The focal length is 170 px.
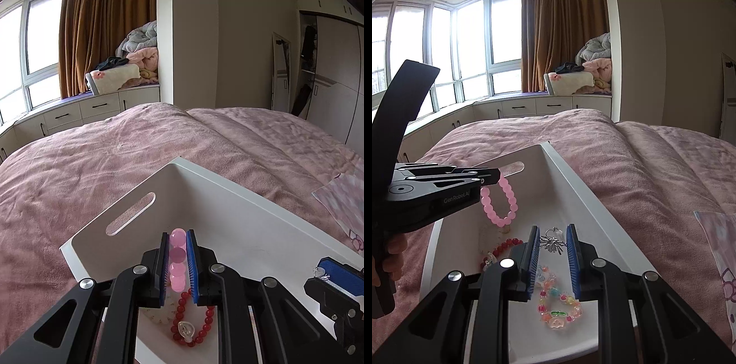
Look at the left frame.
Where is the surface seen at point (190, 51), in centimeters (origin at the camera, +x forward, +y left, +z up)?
(101.0, -7.5, 97.6)

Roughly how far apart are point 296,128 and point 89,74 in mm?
1570

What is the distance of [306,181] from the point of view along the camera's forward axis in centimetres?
33.8

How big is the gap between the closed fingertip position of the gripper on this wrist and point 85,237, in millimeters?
106

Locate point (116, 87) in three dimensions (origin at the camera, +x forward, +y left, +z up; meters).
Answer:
(1.240, 0.544, 0.824)

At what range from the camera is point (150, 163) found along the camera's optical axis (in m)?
0.37

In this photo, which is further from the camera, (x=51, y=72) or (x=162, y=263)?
(x=51, y=72)

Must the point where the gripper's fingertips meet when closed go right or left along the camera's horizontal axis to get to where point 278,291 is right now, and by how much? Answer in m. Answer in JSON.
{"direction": "right", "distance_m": 0.050}

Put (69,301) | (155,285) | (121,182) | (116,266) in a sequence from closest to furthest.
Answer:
(69,301) < (155,285) < (116,266) < (121,182)

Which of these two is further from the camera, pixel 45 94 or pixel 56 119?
pixel 45 94

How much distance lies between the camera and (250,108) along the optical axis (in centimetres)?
91.2

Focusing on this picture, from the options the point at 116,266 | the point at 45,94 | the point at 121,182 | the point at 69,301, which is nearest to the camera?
the point at 69,301

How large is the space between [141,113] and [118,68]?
3.362 feet

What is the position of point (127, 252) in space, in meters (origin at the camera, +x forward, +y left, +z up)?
(0.216, 0.075, -0.097)

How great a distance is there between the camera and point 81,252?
0.15 m

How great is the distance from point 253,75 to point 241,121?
47.59 inches

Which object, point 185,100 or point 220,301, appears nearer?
point 220,301

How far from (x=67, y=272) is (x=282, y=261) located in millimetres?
300

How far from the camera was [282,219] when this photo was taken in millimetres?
143

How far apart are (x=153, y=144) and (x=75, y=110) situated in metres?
1.28

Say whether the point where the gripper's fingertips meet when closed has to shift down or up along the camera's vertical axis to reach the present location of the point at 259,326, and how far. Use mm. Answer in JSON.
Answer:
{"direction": "down", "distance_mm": 20}

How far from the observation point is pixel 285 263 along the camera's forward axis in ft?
0.55

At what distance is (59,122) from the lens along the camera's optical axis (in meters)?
1.18

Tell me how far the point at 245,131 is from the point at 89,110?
1.32 metres

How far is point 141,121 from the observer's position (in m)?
0.51

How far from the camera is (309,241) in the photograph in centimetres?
12.6

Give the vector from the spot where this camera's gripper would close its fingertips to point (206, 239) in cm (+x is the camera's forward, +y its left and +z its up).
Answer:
(11.8, -4.3, -4.2)
